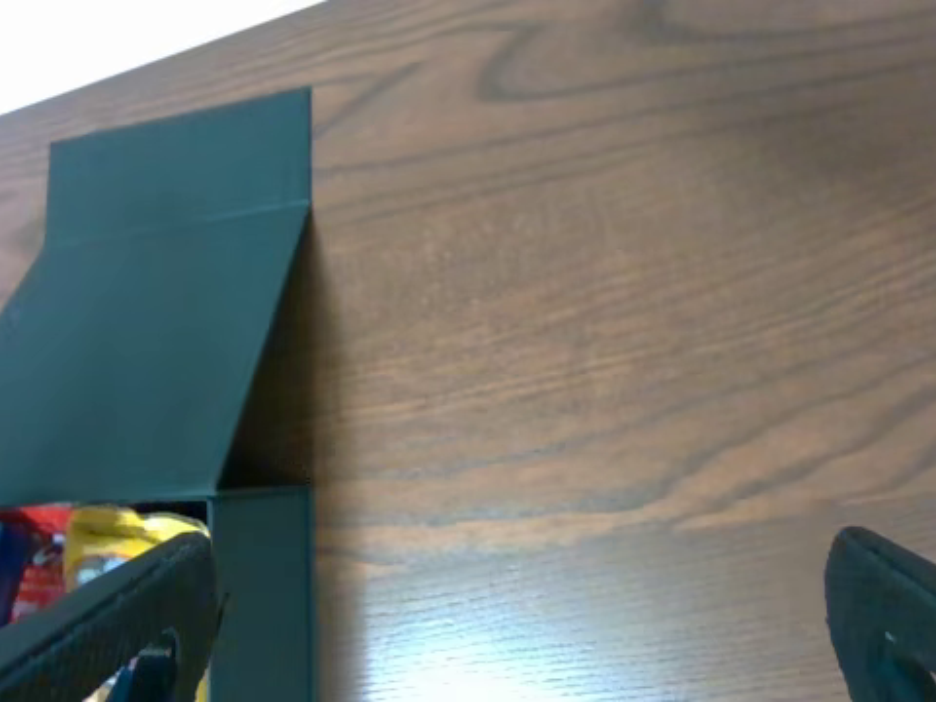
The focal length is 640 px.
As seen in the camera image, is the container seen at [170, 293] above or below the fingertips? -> above
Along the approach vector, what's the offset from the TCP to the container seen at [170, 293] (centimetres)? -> 26.8
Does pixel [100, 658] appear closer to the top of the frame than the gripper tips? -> no
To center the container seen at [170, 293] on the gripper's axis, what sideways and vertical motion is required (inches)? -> 7.8 to the left, 2.0 down
